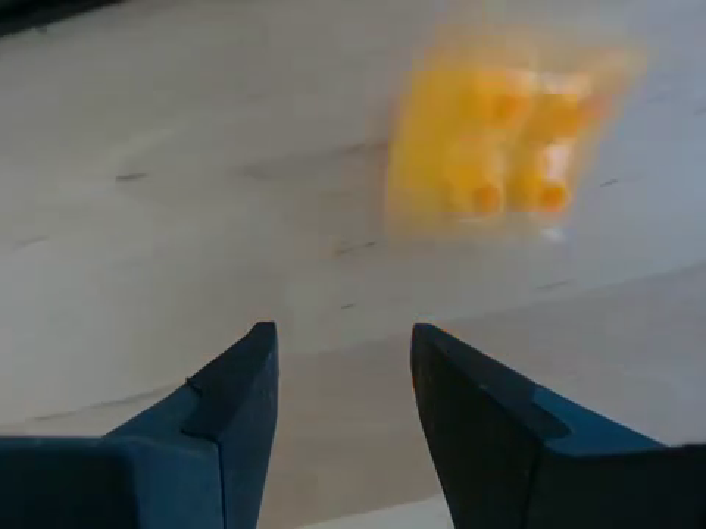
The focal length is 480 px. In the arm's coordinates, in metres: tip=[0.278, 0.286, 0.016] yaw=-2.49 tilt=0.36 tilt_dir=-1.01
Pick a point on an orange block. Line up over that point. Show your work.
Orange block: pixel (500, 140)
Going straight down, the gripper lands at: (335, 343)
Offset right in the picture ≈ 0.040 m
Offset up in the picture ≈ 0.051 m
Picture right, in the arm's axes = (cos(yaw), sin(yaw)) = (cos(-2.49), sin(-2.49)) = (-0.795, -0.606)
Picture up, in the arm's axes = (-sin(yaw), cos(yaw)) = (0.606, -0.795)
Move = offset right · picture right + offset up · picture up = 0.040 · (-0.795, -0.606) + 0.051 · (0.606, -0.795) = (-0.001, -0.065) m
New position = tip + move = (0.278, 0.286) + (-0.001, -0.065) = (0.277, 0.221) m
Length of the move = √((-0.001)² + (-0.065)²) = 0.065 m
Lined up already (within 0.02 m)? 0.065 ≥ 0.02, so no
